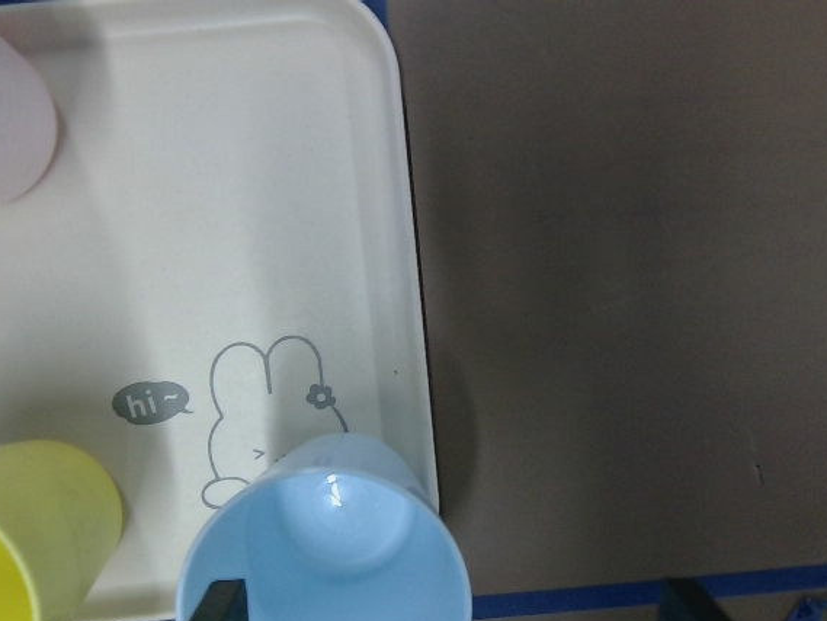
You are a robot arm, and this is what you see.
Could you work out how far sideways the hand must move to line up with the pale blue cup at [324, 582]? -> Left by 1.7 inches
After a 4.3 inches push forward along its pointing axis, is the end effector still shy of the pale blue cup at [324, 582]? -> No
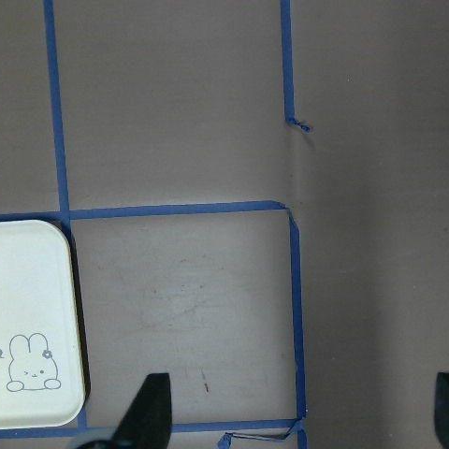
Could you work out how far sideways the hand must move to line up with the bunny drawing at [30, 364]? -> Left by 10.9 inches
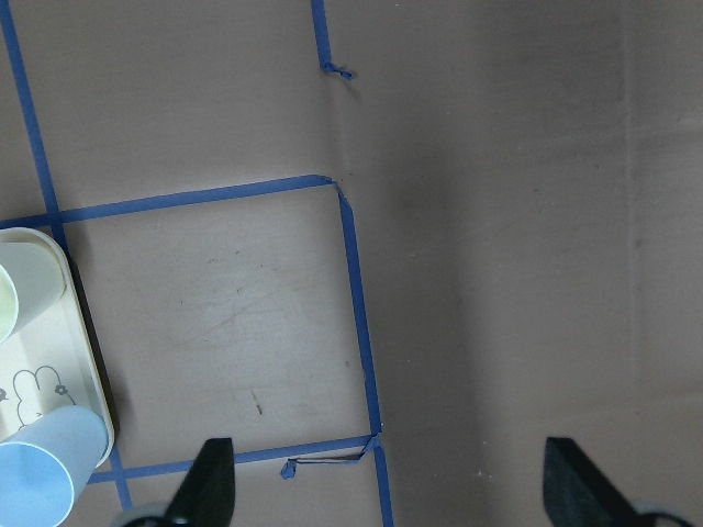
Could you work out how far sideways the hand must move to line up with the blue cup at [40, 484]? -> Left by 10.9 inches
